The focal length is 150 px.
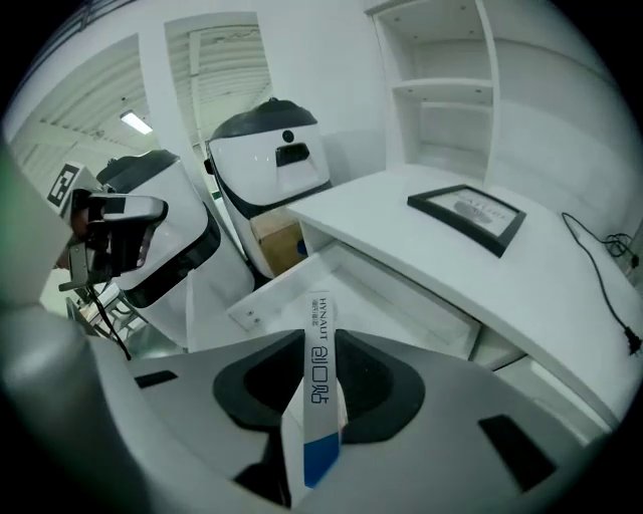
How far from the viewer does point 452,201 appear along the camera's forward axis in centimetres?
19.7

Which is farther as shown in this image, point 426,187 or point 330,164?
point 330,164

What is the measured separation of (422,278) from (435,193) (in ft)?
0.64

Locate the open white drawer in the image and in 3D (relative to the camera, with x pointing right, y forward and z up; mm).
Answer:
[347,287], at (62, 359, -77)

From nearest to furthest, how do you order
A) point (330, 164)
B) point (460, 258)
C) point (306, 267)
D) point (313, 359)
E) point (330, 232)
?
1. point (313, 359)
2. point (460, 258)
3. point (330, 232)
4. point (306, 267)
5. point (330, 164)

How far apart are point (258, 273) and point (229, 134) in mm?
782

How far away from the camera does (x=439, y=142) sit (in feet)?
1.29

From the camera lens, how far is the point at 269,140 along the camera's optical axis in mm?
486

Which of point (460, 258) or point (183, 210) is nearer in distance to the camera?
point (460, 258)

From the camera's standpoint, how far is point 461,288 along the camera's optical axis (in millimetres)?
102

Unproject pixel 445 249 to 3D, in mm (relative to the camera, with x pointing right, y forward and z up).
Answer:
(133, 136, 7)

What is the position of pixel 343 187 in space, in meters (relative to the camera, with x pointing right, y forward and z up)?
(0.050, 0.331, 0.160)

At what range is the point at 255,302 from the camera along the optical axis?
298mm

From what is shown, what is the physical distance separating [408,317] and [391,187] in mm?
275

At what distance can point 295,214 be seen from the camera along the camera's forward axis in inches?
10.70

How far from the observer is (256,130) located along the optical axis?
17.56 inches

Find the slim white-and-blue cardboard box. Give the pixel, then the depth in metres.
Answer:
(322, 341), 0.103 metres

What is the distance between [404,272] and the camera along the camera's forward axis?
0.452 ft

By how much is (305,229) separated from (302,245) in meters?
0.14
